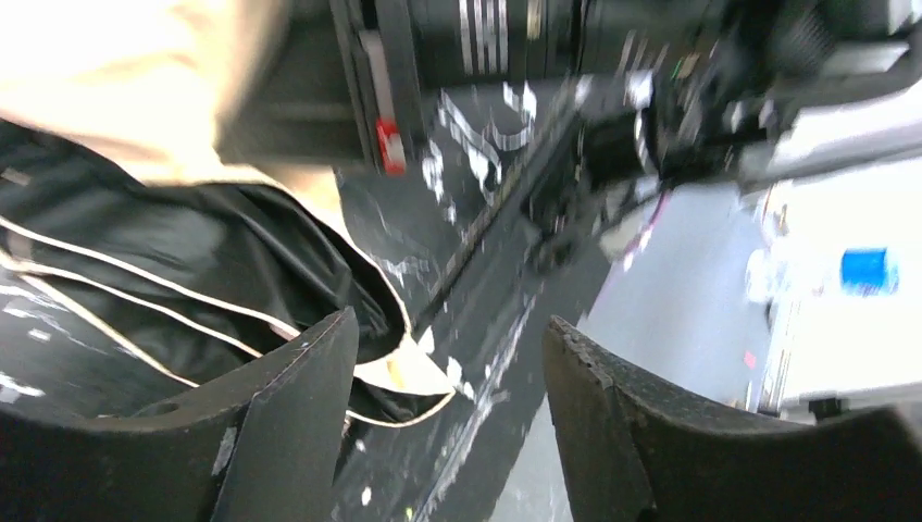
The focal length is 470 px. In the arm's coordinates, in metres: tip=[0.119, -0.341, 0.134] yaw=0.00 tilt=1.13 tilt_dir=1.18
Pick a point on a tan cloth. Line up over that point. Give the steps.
Tan cloth: pixel (136, 86)
Where the gripper would land: (296, 319)
Error right in the image ≈ -0.080 m
Error up in the image ≈ 0.091 m
Image right, in the arm's axes = (cos(yaw), sin(yaw)) = (cos(0.00), sin(0.00)) = (1.000, 0.000)
Image up, in the arm's axes = (-sin(yaw), cos(yaw)) = (0.000, 1.000)
Move = error right · image right + error up · image up = -0.080 · (1.000, 0.000) + 0.091 · (0.000, 1.000) = (-0.080, 0.091) m
New position = tip + move = (0.119, -0.341) + (-0.080, 0.091) = (0.039, -0.250) m
Length of the move = √((-0.080)² + 0.091²) = 0.121 m
Lined up before the move (within 0.02 m)? 0.121 ≥ 0.02, so no
